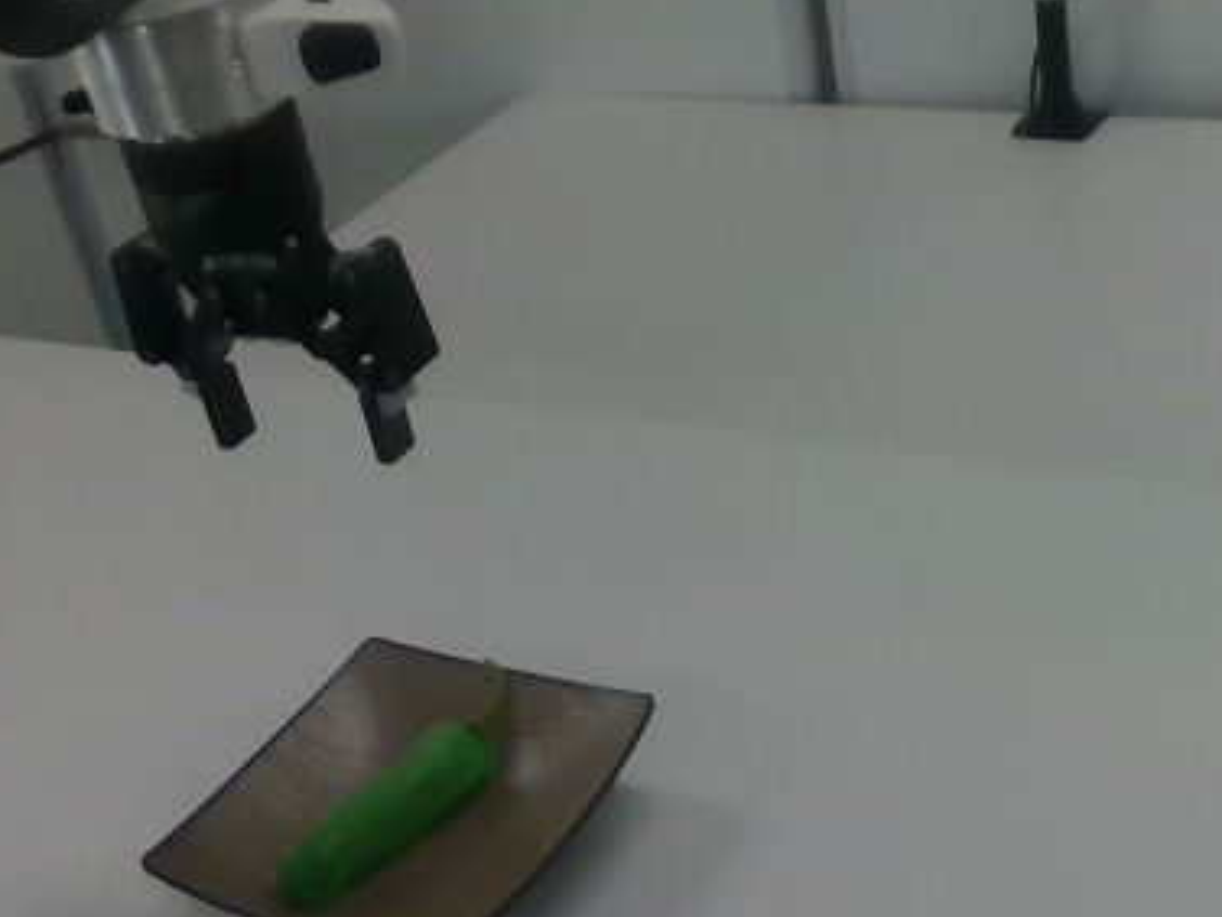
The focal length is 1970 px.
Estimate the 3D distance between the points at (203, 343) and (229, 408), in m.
0.048
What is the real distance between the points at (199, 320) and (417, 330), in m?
0.102
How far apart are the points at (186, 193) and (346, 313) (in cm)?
9.5
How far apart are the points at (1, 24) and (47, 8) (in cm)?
1.6
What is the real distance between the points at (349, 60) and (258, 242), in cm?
8.6
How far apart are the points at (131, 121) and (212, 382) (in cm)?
15.6
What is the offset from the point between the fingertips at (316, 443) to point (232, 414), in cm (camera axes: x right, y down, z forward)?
-4.3, -1.4, 1.0
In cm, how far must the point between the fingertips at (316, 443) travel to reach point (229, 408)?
4.7
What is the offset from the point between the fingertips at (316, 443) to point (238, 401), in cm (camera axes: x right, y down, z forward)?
-4.0, -2.1, 1.3
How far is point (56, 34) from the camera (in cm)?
71.0
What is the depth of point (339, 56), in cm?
81.9
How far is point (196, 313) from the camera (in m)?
0.885
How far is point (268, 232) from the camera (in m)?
0.837
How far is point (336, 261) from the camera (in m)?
0.851
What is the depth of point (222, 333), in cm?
90.6
